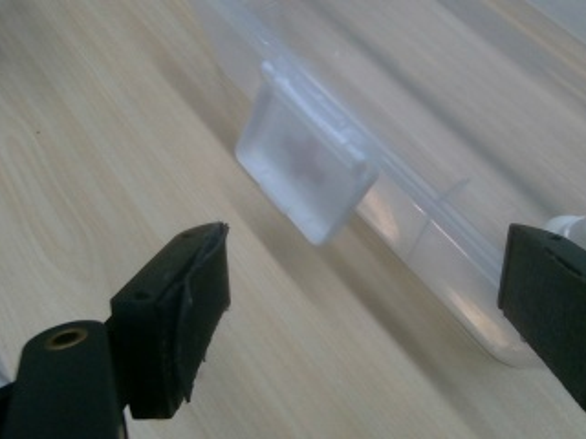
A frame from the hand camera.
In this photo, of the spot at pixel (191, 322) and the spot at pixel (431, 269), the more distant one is the spot at pixel (431, 269).
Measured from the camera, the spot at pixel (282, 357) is 9 inches away.
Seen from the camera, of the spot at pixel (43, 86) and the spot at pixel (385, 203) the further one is the spot at pixel (43, 86).
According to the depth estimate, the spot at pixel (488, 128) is 10 inches from the camera.
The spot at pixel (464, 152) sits 10 inches from the camera.
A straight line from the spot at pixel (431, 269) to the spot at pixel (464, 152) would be 3 inches long.
